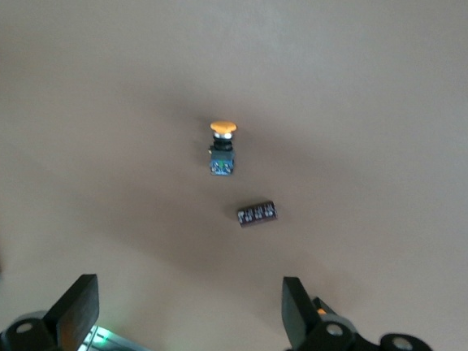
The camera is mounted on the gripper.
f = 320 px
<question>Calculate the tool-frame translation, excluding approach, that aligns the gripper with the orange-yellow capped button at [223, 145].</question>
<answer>right: 2.7 centimetres / up: 6.0 centimetres</answer>
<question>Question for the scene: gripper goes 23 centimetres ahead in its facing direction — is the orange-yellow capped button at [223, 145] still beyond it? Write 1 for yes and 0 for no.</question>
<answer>1</answer>
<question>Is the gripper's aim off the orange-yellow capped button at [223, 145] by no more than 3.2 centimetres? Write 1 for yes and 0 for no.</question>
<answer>0</answer>
